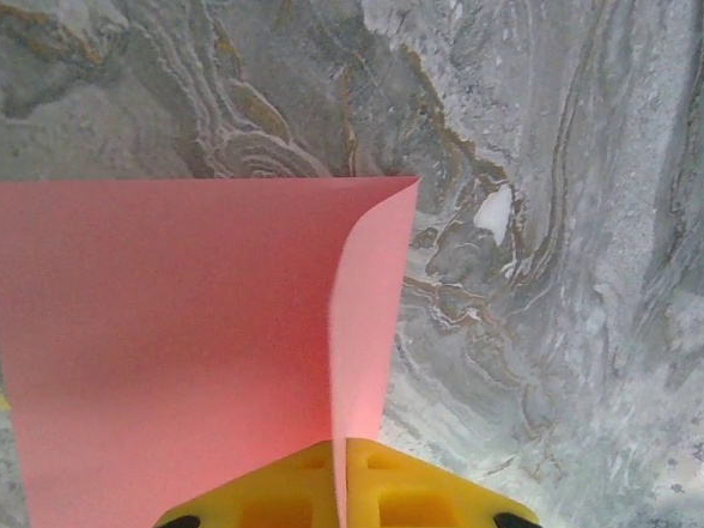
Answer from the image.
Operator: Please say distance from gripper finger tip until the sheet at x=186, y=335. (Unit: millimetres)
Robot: Close to 41 mm.
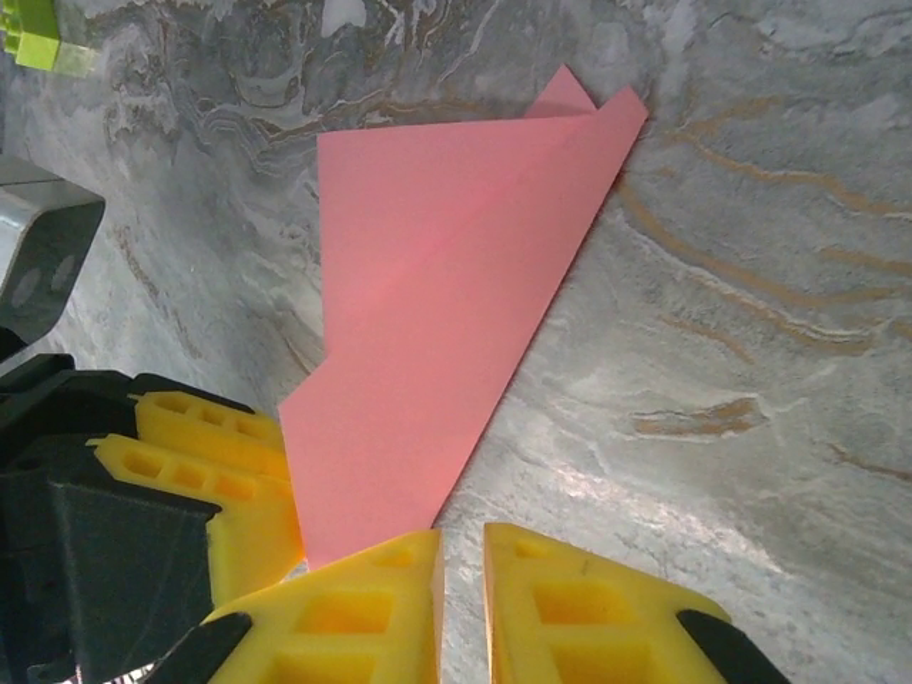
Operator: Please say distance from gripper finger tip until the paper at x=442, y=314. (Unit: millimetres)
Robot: Close to 67 mm.
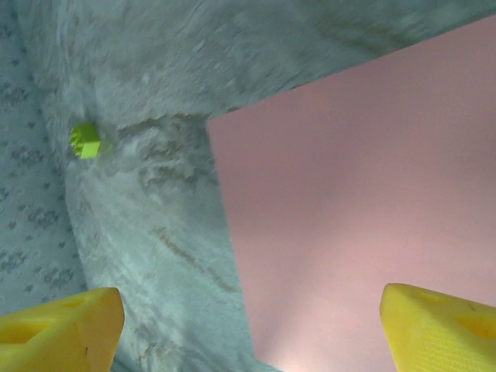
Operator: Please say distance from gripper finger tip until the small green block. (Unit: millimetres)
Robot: Close to 352 mm.
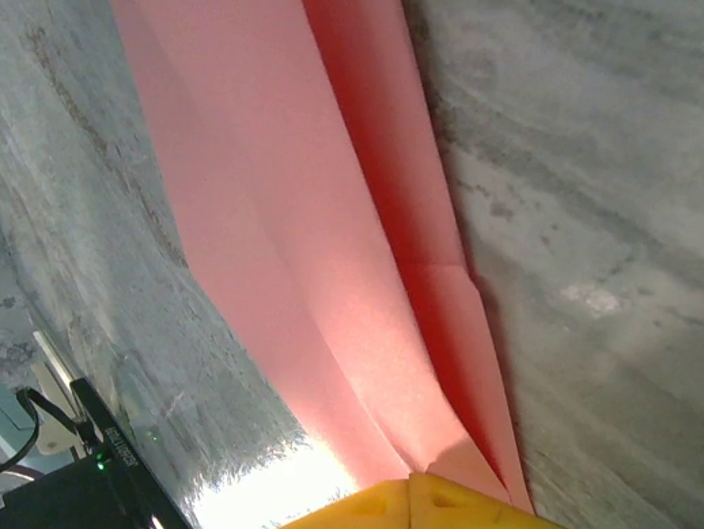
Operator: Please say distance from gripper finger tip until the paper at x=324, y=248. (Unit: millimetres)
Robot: Close to 47 mm.
